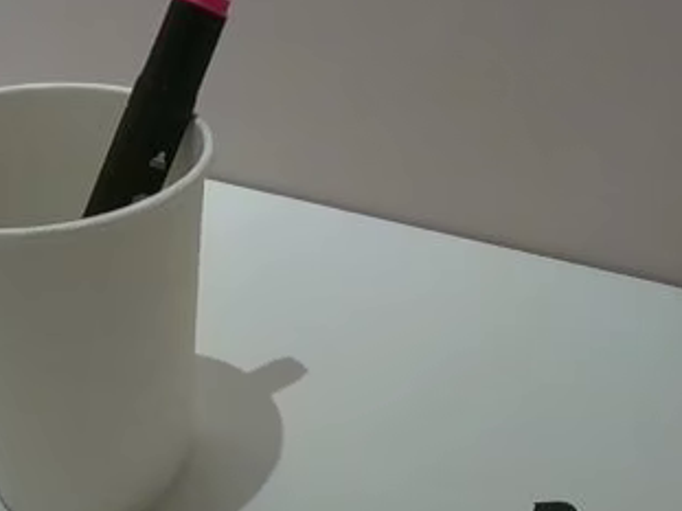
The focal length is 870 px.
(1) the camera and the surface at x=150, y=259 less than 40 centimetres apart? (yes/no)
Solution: Yes
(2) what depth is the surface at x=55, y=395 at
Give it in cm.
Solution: 24.6 centimetres, roughly.
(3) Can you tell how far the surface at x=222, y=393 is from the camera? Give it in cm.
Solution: Approximately 34.4 centimetres.
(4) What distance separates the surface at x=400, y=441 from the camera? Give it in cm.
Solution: The camera is 32.6 centimetres from the surface at x=400, y=441.
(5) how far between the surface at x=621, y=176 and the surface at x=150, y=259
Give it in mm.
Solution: It comes to 235 millimetres.
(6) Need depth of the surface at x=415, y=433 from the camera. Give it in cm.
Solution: 33.0 centimetres, roughly.
